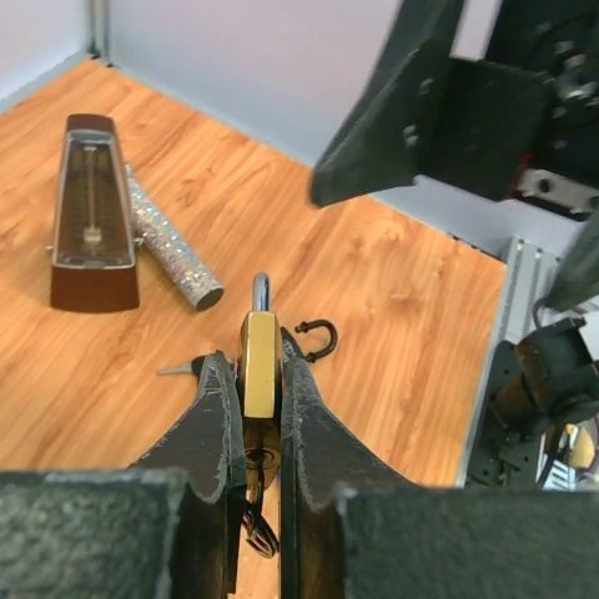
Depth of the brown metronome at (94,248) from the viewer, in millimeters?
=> 523 mm.
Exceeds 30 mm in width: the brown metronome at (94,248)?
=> Yes.
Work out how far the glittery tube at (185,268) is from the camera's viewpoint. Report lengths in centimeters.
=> The glittery tube at (185,268) sits about 59.5 cm away.
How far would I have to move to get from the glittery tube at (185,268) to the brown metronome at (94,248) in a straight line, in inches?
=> About 4.2 in, straight-line.
